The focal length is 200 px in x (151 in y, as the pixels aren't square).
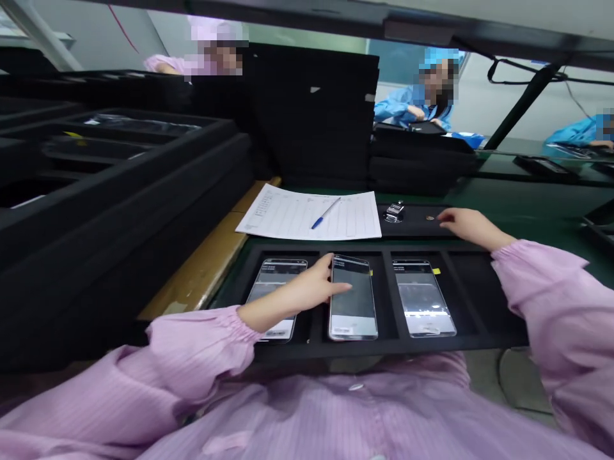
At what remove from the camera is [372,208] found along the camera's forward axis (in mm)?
475

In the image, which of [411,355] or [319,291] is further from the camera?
[411,355]

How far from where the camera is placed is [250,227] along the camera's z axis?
45.6 cm

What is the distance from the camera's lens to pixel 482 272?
297 millimetres

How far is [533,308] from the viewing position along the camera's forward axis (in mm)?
186

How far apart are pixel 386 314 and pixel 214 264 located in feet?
0.996

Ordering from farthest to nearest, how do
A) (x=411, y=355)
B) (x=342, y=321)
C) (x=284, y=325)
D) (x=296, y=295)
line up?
(x=411, y=355), (x=284, y=325), (x=342, y=321), (x=296, y=295)

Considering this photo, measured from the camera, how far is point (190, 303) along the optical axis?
34.9 centimetres

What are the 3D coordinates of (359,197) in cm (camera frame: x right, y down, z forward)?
(14.0, -11.5, 53.1)

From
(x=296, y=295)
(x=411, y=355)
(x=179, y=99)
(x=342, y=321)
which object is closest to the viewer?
(x=296, y=295)

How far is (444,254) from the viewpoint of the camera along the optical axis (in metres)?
0.346

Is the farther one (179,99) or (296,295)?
(179,99)

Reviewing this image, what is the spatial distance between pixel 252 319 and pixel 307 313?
94 millimetres

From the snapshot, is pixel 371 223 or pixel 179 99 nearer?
pixel 371 223

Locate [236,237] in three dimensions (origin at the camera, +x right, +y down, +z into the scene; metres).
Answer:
(-0.129, 0.019, 0.441)

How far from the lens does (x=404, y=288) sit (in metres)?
0.316

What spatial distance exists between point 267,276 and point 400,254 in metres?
0.243

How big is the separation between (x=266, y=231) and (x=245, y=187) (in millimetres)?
193

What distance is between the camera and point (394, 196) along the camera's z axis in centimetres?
57.6

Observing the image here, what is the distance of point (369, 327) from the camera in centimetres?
27.4

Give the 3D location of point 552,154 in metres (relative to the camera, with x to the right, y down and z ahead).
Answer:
(1.743, -0.733, 1.069)

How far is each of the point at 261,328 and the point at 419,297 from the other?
238 mm

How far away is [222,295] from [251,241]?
133 mm
